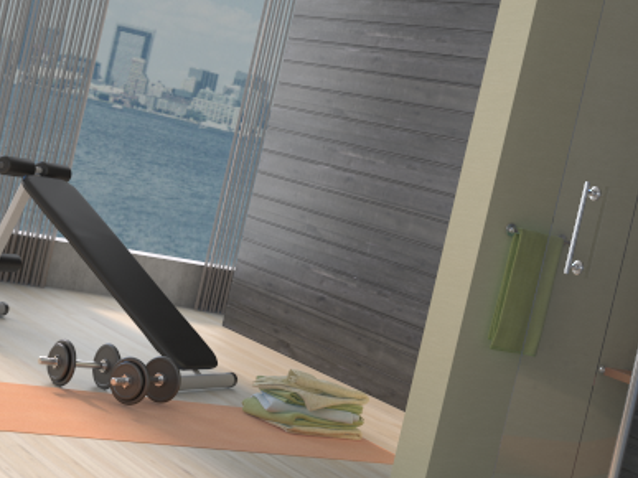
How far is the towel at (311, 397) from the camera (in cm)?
578.3
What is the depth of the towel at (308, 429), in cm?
574.4
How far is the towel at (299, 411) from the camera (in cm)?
576.2
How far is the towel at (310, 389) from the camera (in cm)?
575.5
